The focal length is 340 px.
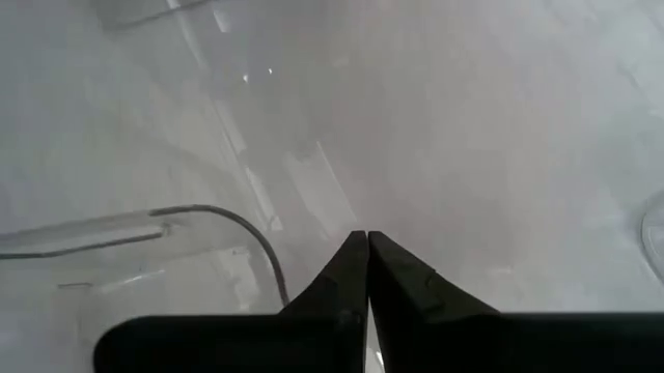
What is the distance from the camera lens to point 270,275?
21.5 centimetres

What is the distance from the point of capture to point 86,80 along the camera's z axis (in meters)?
0.245

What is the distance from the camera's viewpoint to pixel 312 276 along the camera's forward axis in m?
0.213

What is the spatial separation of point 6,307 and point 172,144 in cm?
15.1

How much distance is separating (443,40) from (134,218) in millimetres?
244

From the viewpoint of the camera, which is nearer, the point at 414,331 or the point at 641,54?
the point at 414,331

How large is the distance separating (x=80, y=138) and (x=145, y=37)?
0.285 ft

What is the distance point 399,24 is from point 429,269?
212 mm

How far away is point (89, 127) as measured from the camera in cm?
23.9

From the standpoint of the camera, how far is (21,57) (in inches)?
9.90

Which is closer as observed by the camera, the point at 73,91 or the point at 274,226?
the point at 274,226

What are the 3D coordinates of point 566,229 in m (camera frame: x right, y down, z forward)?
(0.143, 0.025, 0.210)

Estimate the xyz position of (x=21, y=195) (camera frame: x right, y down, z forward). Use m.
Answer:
(-0.221, 0.004, 0.233)

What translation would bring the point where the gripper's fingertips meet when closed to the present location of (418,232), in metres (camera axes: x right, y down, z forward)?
(0.040, 0.009, 0.105)

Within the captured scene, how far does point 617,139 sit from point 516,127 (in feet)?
0.212

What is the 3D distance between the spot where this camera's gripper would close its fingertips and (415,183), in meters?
0.119

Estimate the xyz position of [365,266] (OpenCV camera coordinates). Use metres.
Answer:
(0.006, 0.018, 0.079)

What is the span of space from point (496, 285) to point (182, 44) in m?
0.271

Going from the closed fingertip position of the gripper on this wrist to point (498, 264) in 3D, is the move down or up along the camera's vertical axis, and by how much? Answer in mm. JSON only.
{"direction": "down", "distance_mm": 29}

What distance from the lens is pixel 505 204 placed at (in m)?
0.214

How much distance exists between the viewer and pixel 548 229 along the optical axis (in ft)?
0.689

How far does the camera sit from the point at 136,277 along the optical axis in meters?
0.219

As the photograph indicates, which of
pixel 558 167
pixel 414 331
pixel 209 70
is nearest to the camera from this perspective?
pixel 414 331

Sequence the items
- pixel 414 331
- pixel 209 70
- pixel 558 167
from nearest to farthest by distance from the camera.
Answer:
pixel 414 331 < pixel 558 167 < pixel 209 70

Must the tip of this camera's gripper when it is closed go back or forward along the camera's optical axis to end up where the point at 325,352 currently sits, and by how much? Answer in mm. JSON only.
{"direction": "back", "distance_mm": 73}

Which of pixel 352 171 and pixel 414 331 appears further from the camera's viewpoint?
pixel 352 171

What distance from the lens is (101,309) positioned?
0.712 feet
